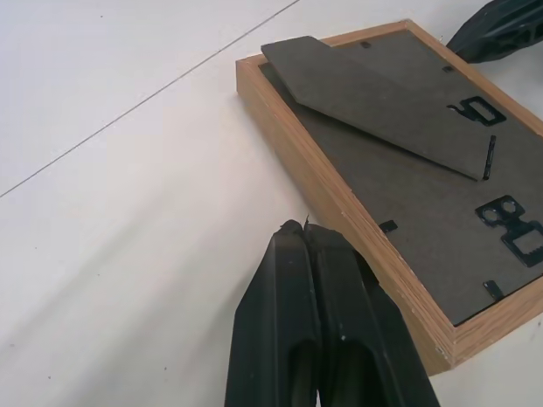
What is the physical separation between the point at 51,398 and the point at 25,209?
82 millimetres

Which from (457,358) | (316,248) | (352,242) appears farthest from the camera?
(352,242)

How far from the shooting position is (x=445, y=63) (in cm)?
18.0

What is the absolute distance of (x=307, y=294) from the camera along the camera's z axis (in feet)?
0.21

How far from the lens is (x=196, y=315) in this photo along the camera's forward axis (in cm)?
12.9

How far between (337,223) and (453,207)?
0.145ft

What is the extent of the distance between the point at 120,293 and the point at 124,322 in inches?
0.46

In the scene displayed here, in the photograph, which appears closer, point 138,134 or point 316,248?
point 316,248

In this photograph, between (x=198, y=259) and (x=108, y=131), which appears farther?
(x=108, y=131)

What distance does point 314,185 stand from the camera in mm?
140

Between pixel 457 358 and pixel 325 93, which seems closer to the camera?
pixel 457 358

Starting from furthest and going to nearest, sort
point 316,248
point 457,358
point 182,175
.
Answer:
point 182,175 → point 457,358 → point 316,248

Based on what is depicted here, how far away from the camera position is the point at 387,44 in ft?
0.62

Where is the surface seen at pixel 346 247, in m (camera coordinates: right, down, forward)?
(0.017, 0.010, 0.079)

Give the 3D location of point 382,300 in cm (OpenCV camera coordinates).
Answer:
(2.2, 1.9, 6.7)

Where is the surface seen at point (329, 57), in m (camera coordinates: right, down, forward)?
(0.027, -0.069, 0.162)

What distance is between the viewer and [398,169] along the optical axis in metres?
0.14

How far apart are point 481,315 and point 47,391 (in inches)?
5.62

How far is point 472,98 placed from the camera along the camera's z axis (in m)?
0.17

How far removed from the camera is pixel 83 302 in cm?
13.0

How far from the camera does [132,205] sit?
15.5 cm

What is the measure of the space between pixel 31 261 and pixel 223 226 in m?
0.08

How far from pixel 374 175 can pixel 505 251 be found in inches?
2.10
